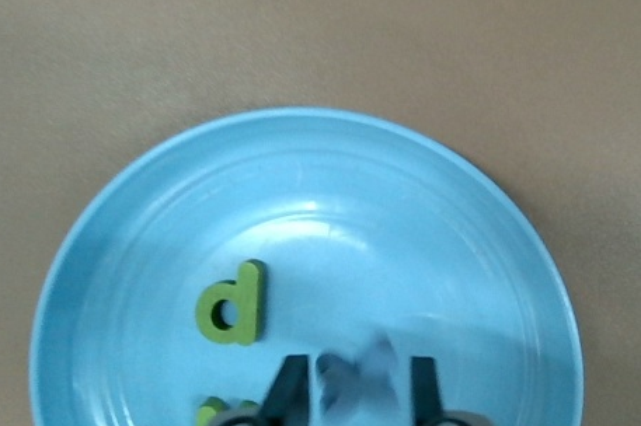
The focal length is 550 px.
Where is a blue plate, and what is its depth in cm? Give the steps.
Pixel: (385, 238)
Edges: (56, 257), (582, 376)
Size in the image = √((582 − 56)² + (376 − 257)²) = 539 px
Physical size ≈ 19.0 cm
Distance = focal length × physical size / size in the image = 550 × 19.0 / 539 = 19.4 cm
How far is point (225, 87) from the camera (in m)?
0.215
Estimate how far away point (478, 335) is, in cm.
21.2
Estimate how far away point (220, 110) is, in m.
0.216
